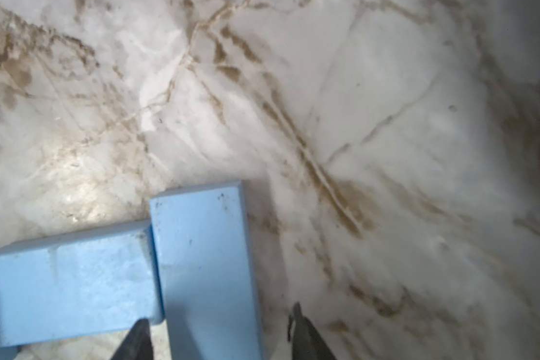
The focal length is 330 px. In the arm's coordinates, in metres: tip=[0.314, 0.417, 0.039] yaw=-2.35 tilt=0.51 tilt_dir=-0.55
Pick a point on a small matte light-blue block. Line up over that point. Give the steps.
Small matte light-blue block: pixel (202, 254)
Spot straight below the gripper: (226, 332)
Gap right in the picture: about -0.007 m
Gap up in the picture: about 0.021 m
Picture right, in the arm's axes = (cos(yaw), sin(yaw)) = (cos(-2.35), sin(-2.35)) = (-0.703, -0.711)
Picture up, in the arm's axes = (-sin(yaw), cos(yaw)) = (0.711, -0.703)
Move = gap right * picture right + gap up * picture up = -0.007 * (-0.703, -0.711) + 0.021 * (0.711, -0.703) = (0.020, -0.010) m
Target = tip + move = (0.314, 0.417) + (0.020, -0.010) = (0.334, 0.407) m
Length of the move = sqrt(0.020^2 + (-0.010)^2) = 0.022 m
Lined up to begin with (within 0.02 m)? 0.022 >= 0.02, so no
